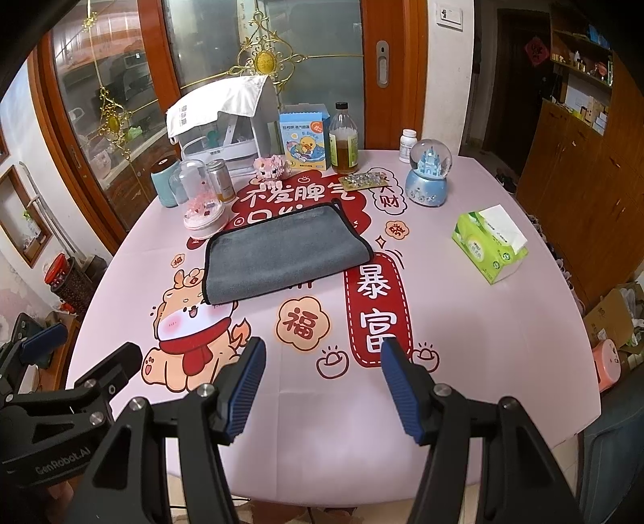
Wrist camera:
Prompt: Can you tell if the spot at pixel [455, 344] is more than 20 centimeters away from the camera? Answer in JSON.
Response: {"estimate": true}

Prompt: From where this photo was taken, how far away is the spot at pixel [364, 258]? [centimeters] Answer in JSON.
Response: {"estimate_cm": 41.3}

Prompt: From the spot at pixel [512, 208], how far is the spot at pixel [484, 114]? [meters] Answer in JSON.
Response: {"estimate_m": 3.004}

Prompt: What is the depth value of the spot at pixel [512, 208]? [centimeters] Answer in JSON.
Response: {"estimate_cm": 51.7}

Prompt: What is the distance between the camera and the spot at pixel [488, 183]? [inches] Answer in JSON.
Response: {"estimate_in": 23.4}

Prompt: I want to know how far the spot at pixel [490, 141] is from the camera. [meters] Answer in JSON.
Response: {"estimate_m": 2.334}

